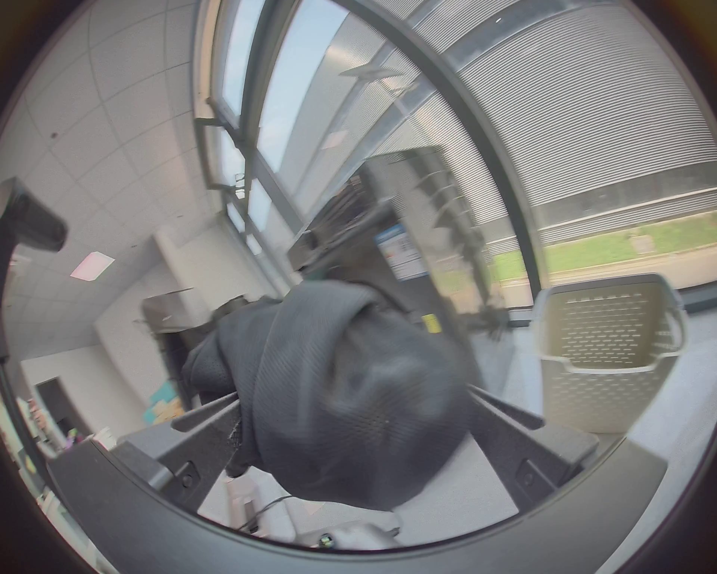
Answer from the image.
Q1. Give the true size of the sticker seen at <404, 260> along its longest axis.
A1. Maybe 107 millimeters.

